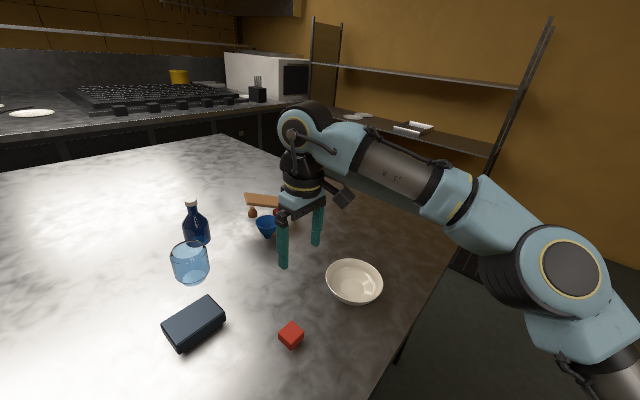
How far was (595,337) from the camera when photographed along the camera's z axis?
27.0 cm

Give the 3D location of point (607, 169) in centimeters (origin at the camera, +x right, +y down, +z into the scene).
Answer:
(269.1, -28.5, 243.9)

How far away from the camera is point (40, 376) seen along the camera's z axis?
22.20 inches

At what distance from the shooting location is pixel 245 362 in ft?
2.040

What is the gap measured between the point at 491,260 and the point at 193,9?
18.752 ft

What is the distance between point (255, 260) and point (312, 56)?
10.307ft

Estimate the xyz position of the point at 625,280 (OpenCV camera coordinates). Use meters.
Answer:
(2.809, 0.740, 2.396)

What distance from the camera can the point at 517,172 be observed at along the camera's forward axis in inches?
113.88

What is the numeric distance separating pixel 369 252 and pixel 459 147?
217.8cm

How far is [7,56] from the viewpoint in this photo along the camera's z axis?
2.663 metres

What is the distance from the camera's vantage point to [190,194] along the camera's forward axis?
127.0cm

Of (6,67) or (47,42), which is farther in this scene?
(47,42)

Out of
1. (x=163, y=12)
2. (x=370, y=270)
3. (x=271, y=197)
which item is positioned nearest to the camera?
(x=370, y=270)

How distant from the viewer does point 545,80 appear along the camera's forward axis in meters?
2.503

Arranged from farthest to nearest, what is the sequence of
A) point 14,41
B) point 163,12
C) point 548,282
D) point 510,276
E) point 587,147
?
point 163,12 → point 14,41 → point 587,147 → point 510,276 → point 548,282

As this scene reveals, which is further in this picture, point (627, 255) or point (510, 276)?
point (627, 255)

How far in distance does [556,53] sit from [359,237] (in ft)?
9.303

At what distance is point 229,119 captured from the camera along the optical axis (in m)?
3.036

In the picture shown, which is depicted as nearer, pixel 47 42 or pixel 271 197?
pixel 271 197

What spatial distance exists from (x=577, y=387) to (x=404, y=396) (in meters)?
1.069

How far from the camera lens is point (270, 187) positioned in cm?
139.8

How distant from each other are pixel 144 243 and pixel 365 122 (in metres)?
2.863

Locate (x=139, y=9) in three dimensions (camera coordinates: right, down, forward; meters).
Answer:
(-2.674, -2.822, 3.861)
